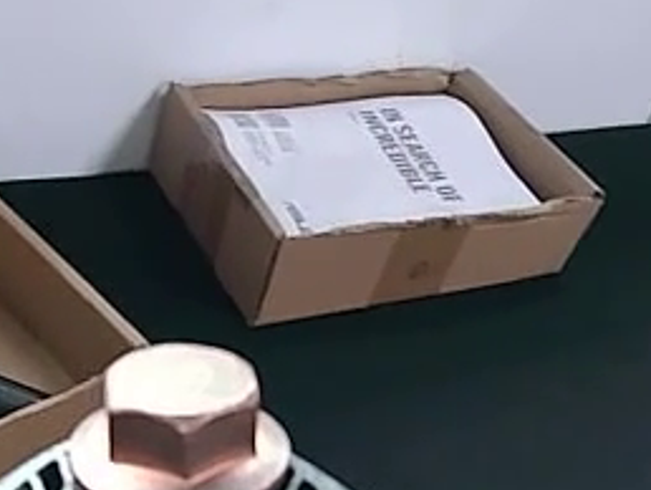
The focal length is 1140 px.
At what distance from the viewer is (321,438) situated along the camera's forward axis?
16.80 inches

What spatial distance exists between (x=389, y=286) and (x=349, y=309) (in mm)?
21

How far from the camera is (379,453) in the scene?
1.419 ft

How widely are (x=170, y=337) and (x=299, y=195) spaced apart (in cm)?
8.6

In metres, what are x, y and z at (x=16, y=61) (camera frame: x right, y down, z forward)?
(-0.134, -0.079, 0.497)

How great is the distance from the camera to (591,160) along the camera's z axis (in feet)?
2.121

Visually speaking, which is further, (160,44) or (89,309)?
(160,44)

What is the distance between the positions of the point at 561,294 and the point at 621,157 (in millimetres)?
145

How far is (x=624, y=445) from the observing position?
487 mm

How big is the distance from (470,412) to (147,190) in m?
0.167

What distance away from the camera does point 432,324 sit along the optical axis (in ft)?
1.633

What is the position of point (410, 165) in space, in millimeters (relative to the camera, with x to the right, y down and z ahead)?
(39, -37, 531)

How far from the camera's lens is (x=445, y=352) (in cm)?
48.7

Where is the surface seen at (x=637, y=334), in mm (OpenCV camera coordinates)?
(148, 43, 546)

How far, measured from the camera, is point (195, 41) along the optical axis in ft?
1.785

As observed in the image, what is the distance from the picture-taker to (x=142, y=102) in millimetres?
548

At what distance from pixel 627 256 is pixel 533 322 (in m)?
0.092

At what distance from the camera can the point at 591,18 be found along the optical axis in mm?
700

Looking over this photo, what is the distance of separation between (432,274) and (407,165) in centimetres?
5.7
